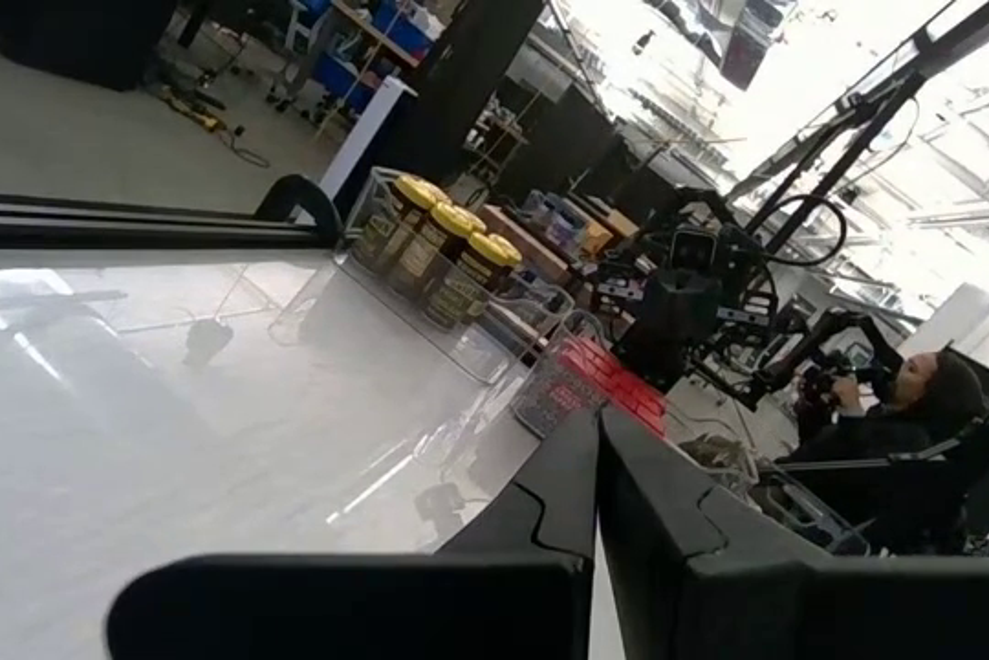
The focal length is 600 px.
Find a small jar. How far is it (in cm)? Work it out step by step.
Position in the image: (434, 248)
Opposite edges: (396, 292), (463, 209)
Size in the image = sqrt((463 - 396)^2 + (292 - 209)^2) = 107 px
Actual size ≈ 11.8 cm
Distance from the camera = focal length * actual size / size in the image = 600 * 11.8 / 107 = 66.2 cm
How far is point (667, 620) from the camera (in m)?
0.065
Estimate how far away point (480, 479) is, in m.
0.462
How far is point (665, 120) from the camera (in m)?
4.214
